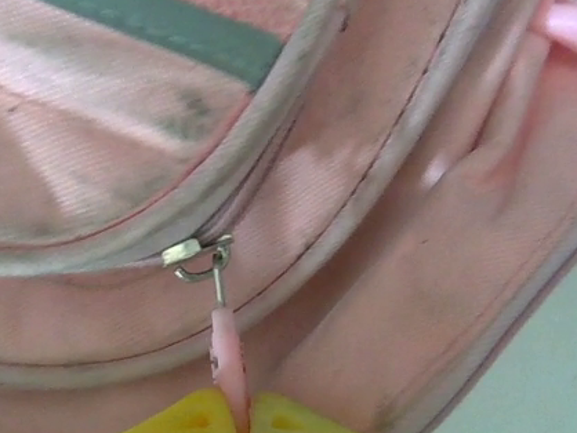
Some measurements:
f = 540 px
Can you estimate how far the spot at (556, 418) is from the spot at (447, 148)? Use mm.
Approx. 100 millimetres
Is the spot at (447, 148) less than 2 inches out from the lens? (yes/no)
No
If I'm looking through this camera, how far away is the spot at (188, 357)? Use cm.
Approx. 9.8 centimetres
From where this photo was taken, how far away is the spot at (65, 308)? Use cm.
Approx. 9.6 centimetres
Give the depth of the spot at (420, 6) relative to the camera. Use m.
Approx. 0.096 metres
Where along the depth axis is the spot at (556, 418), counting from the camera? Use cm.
Approx. 15.8 centimetres
